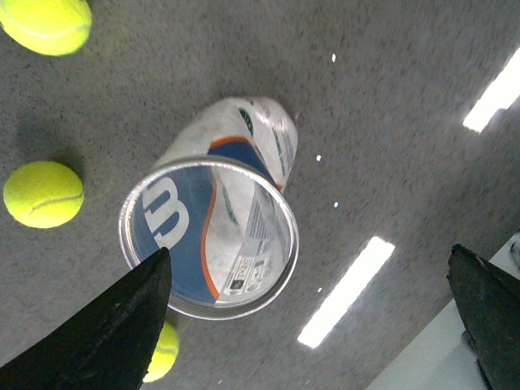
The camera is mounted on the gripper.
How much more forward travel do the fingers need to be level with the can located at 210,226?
57 mm.
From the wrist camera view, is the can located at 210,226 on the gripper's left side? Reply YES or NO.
YES
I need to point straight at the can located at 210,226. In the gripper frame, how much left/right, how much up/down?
39 mm to the left and 29 mm down.
